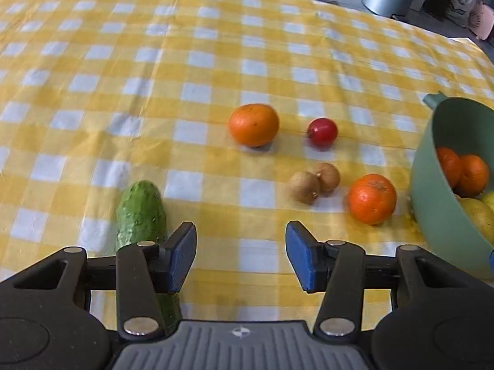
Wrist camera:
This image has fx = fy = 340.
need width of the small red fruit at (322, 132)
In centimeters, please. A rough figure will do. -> Best guess: 3cm.
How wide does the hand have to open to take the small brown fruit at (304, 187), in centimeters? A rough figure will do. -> Close to 3cm.
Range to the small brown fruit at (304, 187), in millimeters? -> Maybe 271mm.
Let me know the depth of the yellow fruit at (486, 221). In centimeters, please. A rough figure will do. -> Roughly 23cm.
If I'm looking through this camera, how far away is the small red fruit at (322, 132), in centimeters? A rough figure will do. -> About 32cm.
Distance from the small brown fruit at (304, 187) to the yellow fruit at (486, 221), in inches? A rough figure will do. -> 7in
